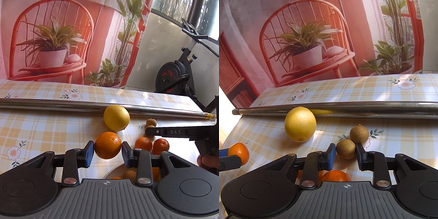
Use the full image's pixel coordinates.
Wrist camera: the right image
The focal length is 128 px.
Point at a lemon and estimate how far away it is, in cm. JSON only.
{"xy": [300, 124], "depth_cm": 18.3}
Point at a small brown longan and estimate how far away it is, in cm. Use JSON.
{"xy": [345, 151], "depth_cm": 13.9}
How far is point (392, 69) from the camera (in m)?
0.70
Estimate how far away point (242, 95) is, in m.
0.51
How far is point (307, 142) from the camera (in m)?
0.21
